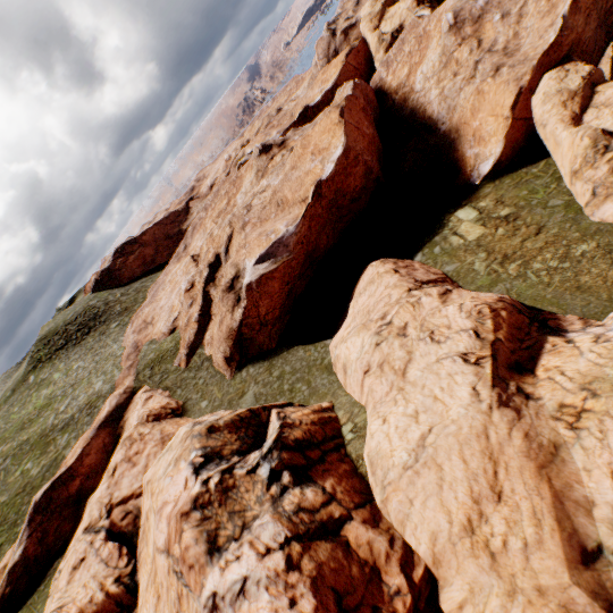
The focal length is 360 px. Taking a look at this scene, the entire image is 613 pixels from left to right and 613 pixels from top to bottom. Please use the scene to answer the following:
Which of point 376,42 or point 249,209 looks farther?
point 376,42

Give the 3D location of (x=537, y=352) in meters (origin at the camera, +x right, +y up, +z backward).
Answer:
(10.13, -2.03, -16.17)

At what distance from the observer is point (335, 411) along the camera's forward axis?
869 inches

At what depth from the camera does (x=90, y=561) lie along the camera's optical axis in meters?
20.0

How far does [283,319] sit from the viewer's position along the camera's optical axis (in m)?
31.5

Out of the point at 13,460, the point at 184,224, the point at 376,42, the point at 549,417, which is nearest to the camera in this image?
the point at 549,417

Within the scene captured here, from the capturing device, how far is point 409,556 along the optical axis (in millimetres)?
13493

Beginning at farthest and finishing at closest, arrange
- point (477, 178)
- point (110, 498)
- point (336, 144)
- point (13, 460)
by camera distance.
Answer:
point (13, 460), point (336, 144), point (477, 178), point (110, 498)

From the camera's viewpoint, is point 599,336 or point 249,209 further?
point 249,209

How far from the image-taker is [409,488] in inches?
580

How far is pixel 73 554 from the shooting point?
21756 millimetres

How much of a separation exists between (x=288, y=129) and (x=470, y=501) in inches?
2274

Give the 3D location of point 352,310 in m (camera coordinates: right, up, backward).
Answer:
(3.30, -0.30, -26.53)

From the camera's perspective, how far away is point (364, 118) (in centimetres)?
4030

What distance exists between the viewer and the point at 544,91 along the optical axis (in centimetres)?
2669

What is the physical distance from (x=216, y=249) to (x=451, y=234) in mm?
24454

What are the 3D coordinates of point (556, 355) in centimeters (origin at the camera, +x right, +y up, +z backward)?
(1053, -209, -1553)

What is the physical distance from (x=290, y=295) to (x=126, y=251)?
48.8m

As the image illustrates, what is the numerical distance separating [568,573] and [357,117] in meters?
37.3

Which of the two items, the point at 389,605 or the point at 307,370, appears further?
the point at 307,370

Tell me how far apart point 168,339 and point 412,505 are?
3228 cm

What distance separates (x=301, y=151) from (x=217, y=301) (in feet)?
59.3

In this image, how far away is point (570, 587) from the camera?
10835mm
